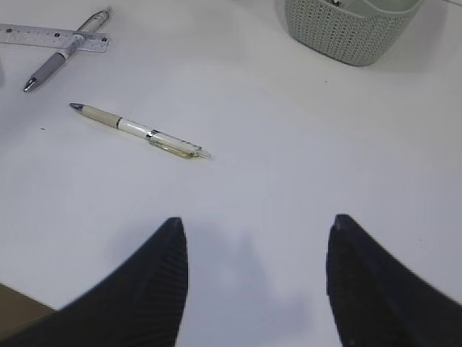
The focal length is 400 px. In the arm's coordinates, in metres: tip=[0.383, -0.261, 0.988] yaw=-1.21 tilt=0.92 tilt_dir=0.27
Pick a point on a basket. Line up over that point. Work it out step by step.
Basket: at (349, 11)
Going straight down, the gripper lands at: (220, 307)
Gap right in the picture ~ 0.125 m
Gap up in the picture ~ 0.284 m
Picture right, in the arm's axes = (cos(yaw), sin(yaw)) = (cos(-1.21), sin(-1.21)) = (0.353, -0.936)
Picture up, in the arm's axes = (-sin(yaw), cos(yaw)) = (0.936, 0.353)
Move = gap right * picture right + gap up * picture up = 0.125 * (0.353, -0.936) + 0.284 * (0.936, 0.353) = (0.310, -0.017) m
New position = tip + move = (0.383, -0.261) + (0.310, -0.017) = (0.693, -0.278) m
Distance to move = sqrt(0.310**2 + (-0.017)**2) = 0.310 m
Lined up already (within 0.02 m)? 0.310 >= 0.02, so no
